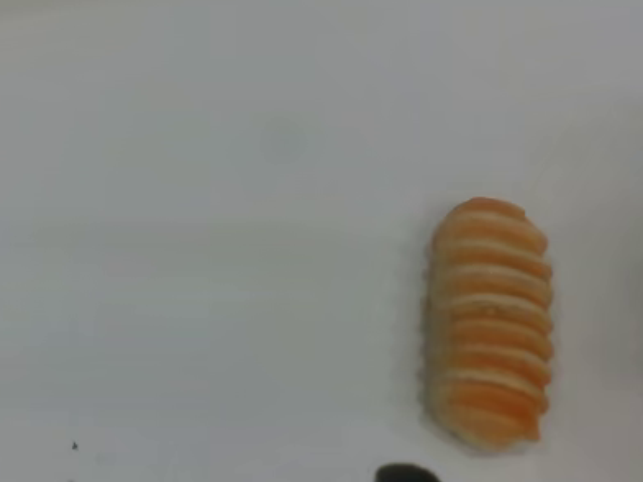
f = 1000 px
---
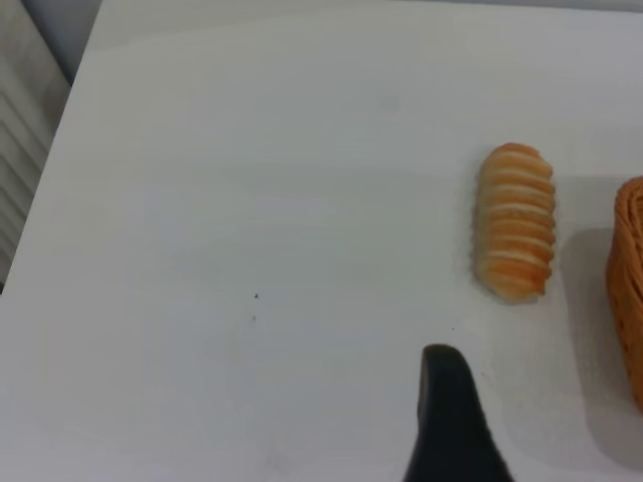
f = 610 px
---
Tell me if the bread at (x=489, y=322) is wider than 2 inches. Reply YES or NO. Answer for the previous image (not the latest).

YES

